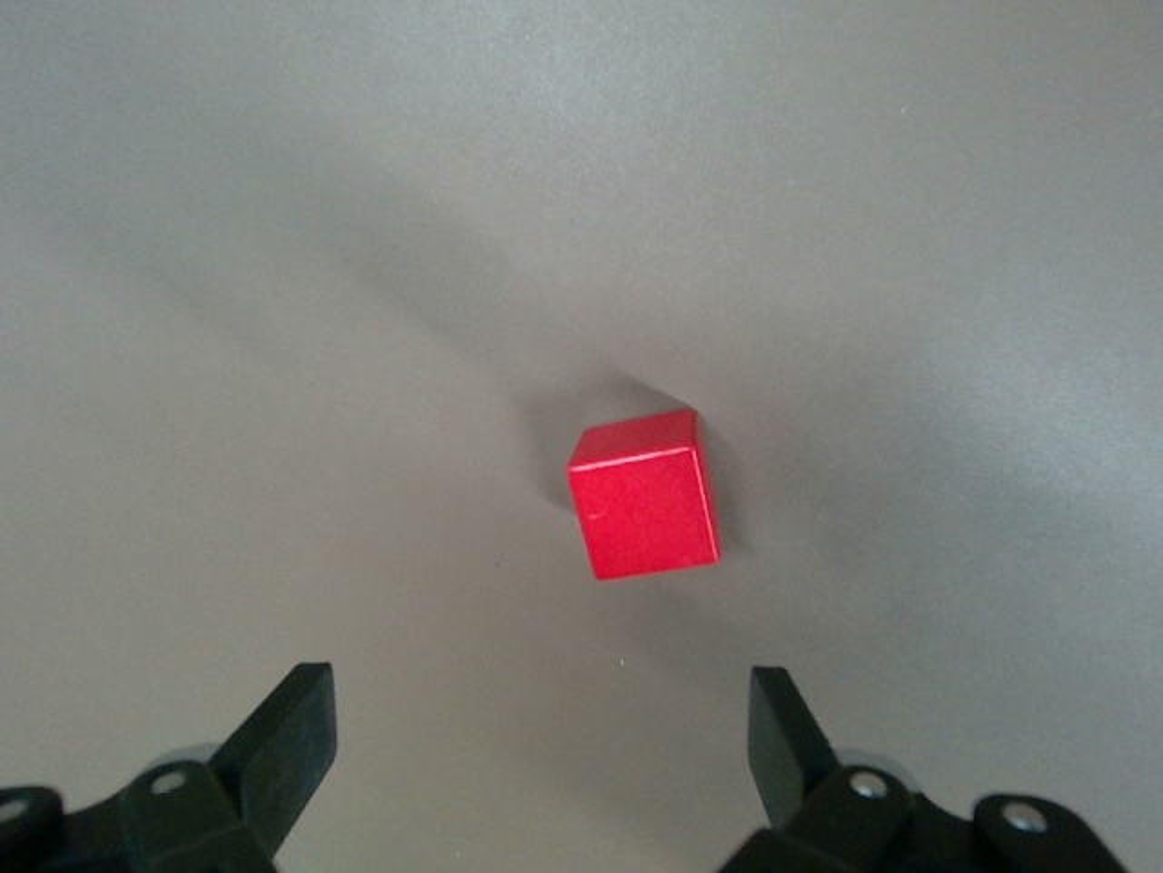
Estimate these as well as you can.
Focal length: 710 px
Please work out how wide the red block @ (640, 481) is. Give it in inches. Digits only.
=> 1.9
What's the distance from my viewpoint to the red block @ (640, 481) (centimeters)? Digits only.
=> 25.5
